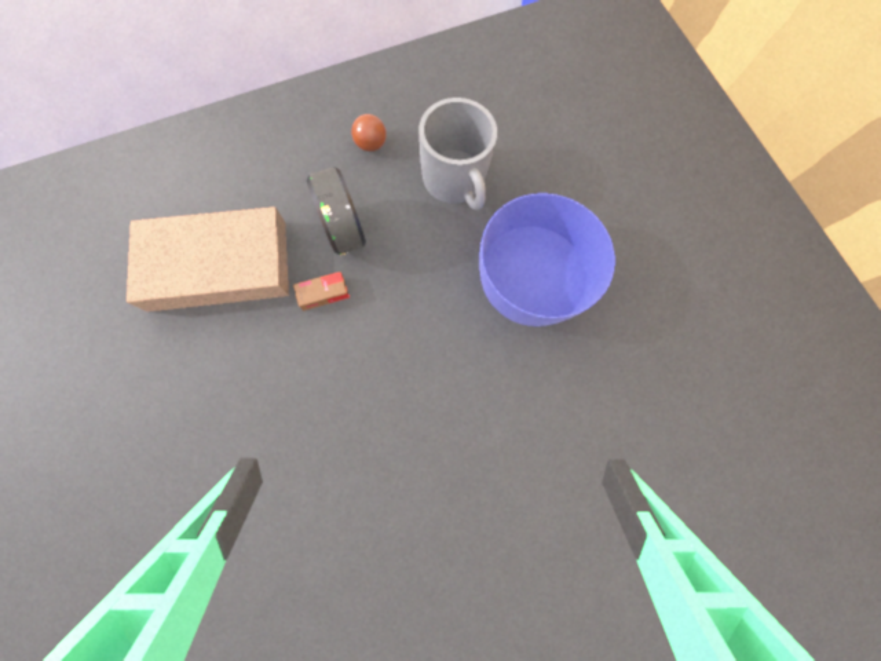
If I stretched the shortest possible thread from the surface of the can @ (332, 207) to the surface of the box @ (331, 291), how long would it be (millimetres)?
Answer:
17
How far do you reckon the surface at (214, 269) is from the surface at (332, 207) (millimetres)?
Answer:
143
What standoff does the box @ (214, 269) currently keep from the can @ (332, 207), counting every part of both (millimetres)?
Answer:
42
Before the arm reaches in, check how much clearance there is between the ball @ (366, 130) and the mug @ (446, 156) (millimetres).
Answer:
49
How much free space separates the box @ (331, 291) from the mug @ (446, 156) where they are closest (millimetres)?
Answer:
142
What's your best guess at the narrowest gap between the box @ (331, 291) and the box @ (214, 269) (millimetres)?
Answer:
10
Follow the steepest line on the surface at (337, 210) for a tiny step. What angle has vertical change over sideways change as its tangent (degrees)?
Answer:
29
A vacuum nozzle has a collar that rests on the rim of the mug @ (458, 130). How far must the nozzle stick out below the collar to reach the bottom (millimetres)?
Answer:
72
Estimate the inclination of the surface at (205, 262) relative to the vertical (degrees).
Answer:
90
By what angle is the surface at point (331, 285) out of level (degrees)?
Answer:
0
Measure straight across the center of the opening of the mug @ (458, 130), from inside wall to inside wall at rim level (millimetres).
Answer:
70
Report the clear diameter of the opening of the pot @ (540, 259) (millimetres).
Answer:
132
